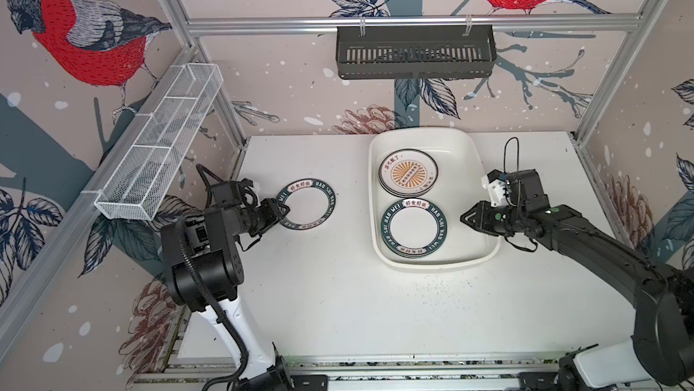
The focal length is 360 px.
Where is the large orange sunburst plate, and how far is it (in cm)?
(405, 172), 110.8 cm
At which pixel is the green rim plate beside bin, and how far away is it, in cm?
(415, 227), 98.8 cm
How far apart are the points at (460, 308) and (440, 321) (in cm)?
6.0
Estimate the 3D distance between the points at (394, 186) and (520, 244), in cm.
38.8
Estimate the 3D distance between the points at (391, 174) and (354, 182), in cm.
11.7
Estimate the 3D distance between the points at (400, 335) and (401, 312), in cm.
5.1
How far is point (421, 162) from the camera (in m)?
1.135
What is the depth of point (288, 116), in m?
1.217
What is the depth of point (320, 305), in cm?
87.5
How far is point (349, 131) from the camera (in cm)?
127.3
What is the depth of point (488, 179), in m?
0.841
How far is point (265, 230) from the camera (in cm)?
92.8
